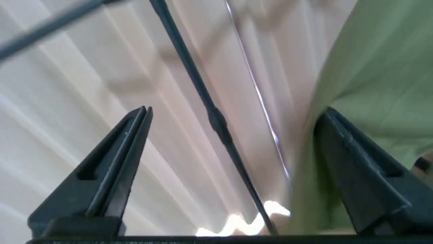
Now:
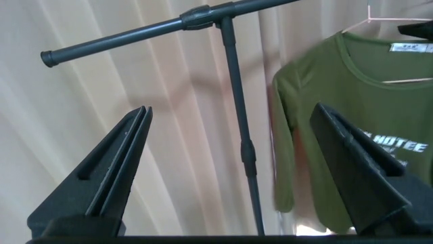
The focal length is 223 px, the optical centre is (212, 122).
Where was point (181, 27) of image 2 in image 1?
[100, 2]
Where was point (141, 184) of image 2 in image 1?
[144, 161]
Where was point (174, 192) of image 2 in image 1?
[176, 164]
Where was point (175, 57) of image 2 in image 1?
[140, 33]
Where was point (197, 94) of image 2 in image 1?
[173, 67]
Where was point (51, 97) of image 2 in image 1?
[35, 94]
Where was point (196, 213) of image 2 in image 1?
[205, 181]
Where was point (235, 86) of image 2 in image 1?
[181, 54]
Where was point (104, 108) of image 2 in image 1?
[87, 96]
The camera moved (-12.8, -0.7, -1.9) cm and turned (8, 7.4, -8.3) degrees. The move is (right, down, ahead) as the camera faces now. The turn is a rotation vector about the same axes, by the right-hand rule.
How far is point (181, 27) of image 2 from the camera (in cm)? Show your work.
Match in image 1: (100, 2)
Lens distortion: small
With the camera's turn undone = (100, 2) rotated by (-8, -7.4, 8.3) degrees = (88, 16)
Disparity in x = 88 - 181 = -93 px
Pixels from centre = 88 - 212 = -124 px
Depth = (focal length · move right - pixels from centre · move ahead) / disparity = (223 · (-12.8) - (-124) · (-1.9)) / (-93) = (-2854.4 - 235.6) / (-93) = -3090 / (-93) = 33.2 cm
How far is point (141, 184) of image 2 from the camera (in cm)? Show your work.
Match in image 1: (144, 161)
Lens distortion: small
With the camera's turn undone = (144, 161) rotated by (-8, -7.4, 8.3) degrees = (100, 184)
Disparity in x = 100 - 141 = -41 px
Pixels from centre = 100 - 212 = -112 px
Depth = (focal length · move right - pixels from centre · move ahead) / disparity = (223 · (-12.8) - (-112) · (-1.9)) / (-41) = (-2854.4 - 212.8) / (-41) = -3067.2 / (-41) = 74.8 cm
